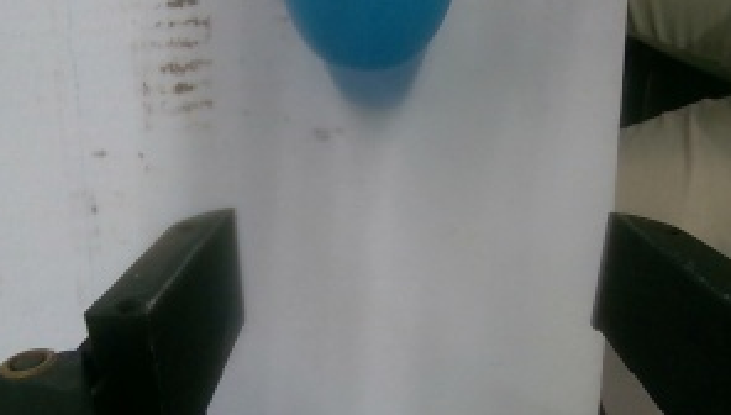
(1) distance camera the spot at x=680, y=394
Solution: Approximately 3.2 in.
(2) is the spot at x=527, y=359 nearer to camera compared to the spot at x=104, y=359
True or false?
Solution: False.
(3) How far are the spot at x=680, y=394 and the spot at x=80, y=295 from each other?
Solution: Approximately 12.4 in.
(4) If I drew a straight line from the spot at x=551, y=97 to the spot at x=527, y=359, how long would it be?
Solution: Approximately 5.9 in.
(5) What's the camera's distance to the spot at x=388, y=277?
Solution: Approximately 12.0 in.
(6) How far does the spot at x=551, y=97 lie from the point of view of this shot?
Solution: Approximately 11.5 in.
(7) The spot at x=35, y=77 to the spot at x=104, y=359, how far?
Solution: Approximately 11.5 in.
